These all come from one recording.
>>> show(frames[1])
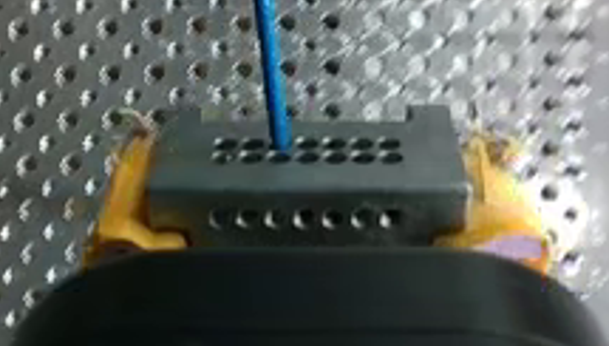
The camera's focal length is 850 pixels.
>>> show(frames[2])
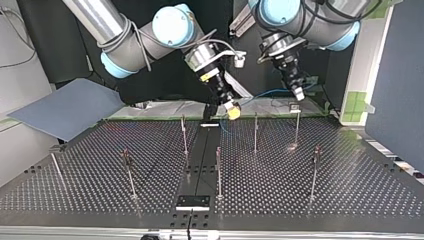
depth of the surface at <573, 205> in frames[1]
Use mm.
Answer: 398 millimeters
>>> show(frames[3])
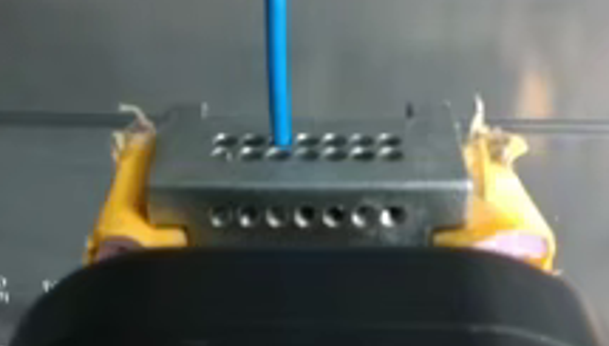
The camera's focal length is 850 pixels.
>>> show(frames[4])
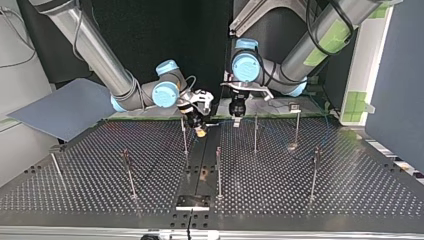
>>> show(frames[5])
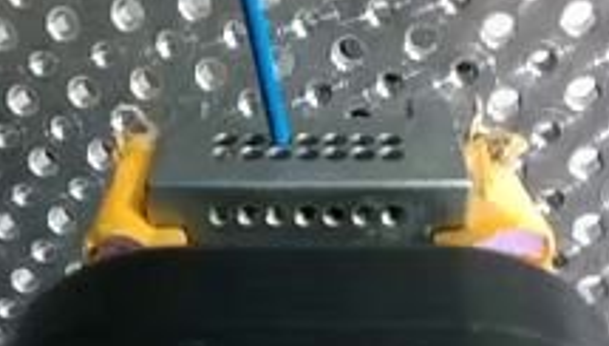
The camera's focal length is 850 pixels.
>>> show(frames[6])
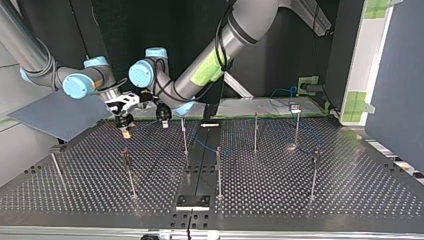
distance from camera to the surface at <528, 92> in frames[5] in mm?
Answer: 233 millimeters
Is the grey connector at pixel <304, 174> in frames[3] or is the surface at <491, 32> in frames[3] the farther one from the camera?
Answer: The surface at <491, 32> in frames[3]
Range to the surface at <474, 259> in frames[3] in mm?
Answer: 91 millimeters
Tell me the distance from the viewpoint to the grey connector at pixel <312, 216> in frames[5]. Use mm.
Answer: 129 millimeters
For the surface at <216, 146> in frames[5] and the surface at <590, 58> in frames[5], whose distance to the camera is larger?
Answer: The surface at <590, 58> in frames[5]
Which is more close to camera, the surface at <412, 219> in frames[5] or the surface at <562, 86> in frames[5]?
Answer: The surface at <412, 219> in frames[5]
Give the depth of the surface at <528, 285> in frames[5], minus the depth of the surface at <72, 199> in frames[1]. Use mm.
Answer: -303 millimeters
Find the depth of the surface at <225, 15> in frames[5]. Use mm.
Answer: 238 millimeters
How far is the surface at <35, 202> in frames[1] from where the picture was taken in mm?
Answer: 389 millimeters
